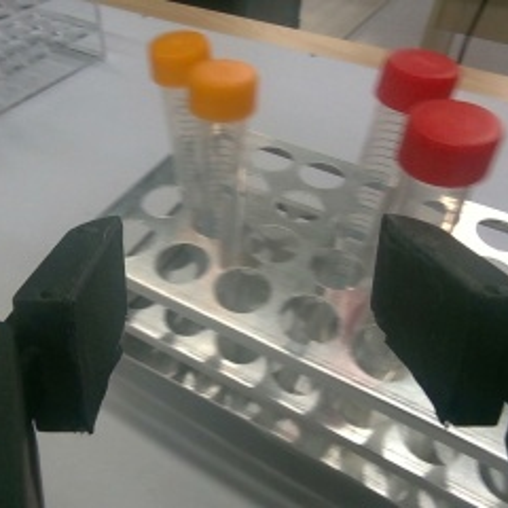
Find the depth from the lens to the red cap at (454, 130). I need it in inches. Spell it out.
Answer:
Four inches
